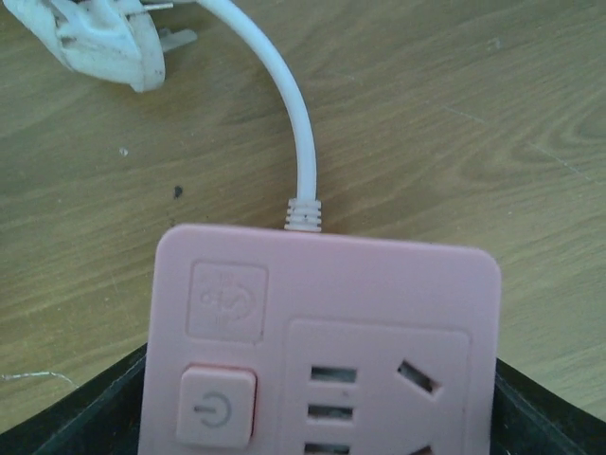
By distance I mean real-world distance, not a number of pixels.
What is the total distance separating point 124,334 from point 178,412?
103 mm

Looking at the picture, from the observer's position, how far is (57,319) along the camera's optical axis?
14.9 centimetres

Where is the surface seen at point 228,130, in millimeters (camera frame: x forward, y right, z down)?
(151, -31, -40)

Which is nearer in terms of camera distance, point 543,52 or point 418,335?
point 418,335

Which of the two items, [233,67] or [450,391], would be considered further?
[233,67]

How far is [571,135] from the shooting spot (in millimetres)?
153

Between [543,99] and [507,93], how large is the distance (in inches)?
0.59

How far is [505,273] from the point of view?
0.152 meters

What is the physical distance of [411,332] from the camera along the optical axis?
0.200ft

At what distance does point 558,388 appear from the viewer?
0.152 meters

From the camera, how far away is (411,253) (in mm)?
60

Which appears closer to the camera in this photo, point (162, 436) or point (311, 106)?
point (162, 436)

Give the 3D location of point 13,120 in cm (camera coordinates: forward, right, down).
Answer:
(15.0, -11.9, -4.4)

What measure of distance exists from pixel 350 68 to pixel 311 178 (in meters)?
0.056

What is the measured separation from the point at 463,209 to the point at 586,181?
0.176 ft

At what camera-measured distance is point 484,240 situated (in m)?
0.152

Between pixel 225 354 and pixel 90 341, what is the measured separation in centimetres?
11.8

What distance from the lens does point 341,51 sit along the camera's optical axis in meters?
0.152

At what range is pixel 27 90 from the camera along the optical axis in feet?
0.492

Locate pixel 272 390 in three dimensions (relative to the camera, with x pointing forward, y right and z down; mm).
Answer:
(61, -5, 27)
